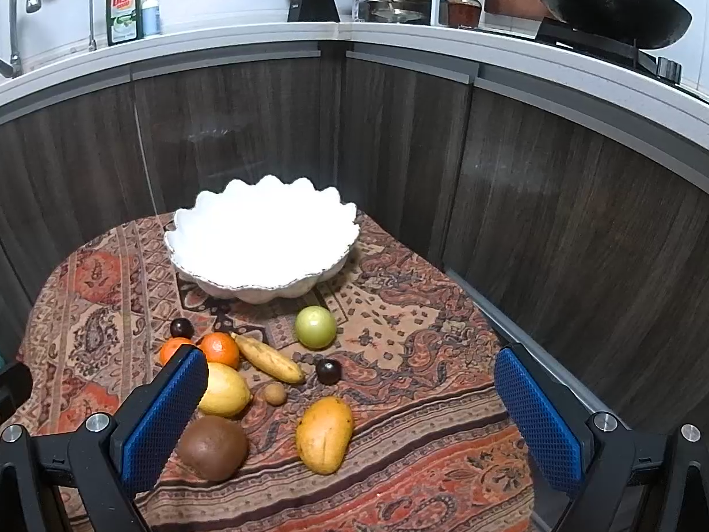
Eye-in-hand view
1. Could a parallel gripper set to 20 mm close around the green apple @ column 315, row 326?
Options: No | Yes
No
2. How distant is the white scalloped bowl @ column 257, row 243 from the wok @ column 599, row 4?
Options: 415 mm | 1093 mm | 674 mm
674 mm
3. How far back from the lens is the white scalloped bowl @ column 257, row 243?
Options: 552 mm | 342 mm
552 mm
